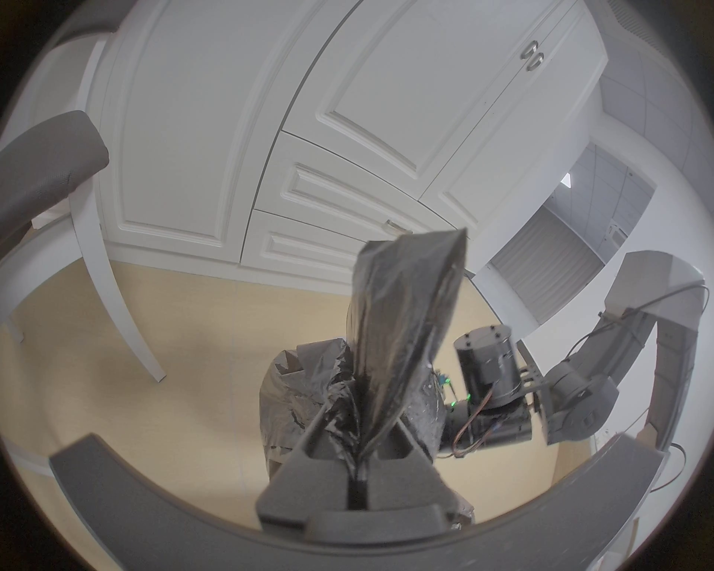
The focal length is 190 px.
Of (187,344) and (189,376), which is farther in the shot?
(187,344)

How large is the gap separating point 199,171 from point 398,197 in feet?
1.56

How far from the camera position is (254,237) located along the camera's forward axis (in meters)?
0.45

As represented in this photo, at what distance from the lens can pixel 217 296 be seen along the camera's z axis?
477mm

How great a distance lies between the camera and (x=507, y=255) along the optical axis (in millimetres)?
3857

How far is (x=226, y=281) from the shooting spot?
0.52m

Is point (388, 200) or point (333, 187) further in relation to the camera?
point (388, 200)

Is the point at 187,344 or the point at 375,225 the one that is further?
the point at 375,225

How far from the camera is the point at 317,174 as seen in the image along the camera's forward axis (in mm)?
382

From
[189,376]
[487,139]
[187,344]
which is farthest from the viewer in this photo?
[487,139]

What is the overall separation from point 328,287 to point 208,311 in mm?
403

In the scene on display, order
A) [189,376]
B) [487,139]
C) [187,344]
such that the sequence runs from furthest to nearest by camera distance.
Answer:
[487,139]
[187,344]
[189,376]

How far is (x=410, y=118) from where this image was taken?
332mm

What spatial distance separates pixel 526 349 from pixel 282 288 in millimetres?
2279

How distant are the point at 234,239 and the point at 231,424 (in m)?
0.43

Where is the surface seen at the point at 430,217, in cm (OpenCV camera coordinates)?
(23.3, -21.9, 57.0)

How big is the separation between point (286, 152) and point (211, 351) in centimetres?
47.7

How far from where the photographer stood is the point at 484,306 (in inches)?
72.35

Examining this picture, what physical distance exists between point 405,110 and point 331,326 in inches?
25.01

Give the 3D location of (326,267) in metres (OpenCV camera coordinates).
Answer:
(-0.098, -0.058, 0.614)

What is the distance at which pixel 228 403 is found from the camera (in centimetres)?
32.8

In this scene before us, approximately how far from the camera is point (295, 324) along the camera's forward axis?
569 millimetres

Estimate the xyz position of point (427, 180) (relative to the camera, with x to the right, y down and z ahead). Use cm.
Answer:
(19.3, -29.0, 47.0)
